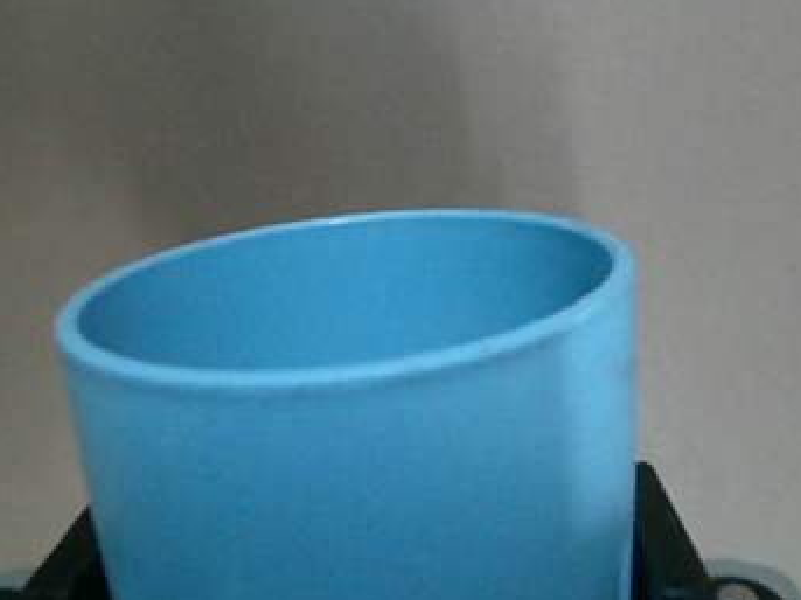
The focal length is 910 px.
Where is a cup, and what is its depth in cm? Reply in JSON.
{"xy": [356, 423], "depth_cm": 9.7}
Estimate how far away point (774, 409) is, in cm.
22.9
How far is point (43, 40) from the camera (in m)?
0.225
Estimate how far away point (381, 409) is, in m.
0.097
